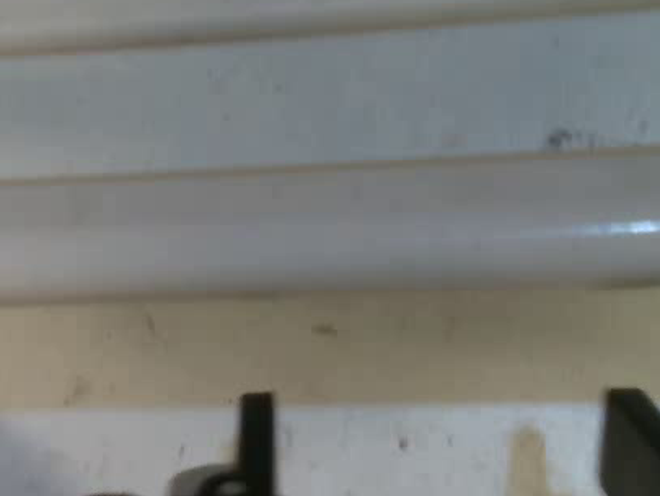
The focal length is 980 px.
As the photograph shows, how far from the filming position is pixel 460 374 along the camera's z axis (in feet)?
0.87

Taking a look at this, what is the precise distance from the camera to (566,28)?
28.8 centimetres

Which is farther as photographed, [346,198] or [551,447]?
[551,447]

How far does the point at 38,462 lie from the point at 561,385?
14.2cm

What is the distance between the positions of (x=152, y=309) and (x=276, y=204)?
0.12 metres

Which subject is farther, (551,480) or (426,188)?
(551,480)

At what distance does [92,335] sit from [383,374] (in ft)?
0.27

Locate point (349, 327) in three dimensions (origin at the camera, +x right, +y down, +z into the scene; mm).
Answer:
(5, 22, 270)

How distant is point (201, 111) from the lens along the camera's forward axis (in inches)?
11.28

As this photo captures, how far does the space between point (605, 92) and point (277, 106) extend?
0.09 m

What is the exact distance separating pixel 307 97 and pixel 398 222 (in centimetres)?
13.1

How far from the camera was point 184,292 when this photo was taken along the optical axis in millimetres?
169

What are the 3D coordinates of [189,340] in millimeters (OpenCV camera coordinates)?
(-39, 26, 271)

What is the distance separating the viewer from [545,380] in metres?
0.27

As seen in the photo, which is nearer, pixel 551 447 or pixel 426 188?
pixel 426 188

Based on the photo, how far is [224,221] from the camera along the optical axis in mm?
165

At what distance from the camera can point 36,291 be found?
17.0cm

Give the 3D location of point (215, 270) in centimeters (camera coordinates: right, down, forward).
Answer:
(-1.9, 0.4, 16.5)

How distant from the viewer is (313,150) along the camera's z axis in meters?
0.28

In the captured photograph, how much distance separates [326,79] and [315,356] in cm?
8.1

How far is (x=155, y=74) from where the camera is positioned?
29.0 cm
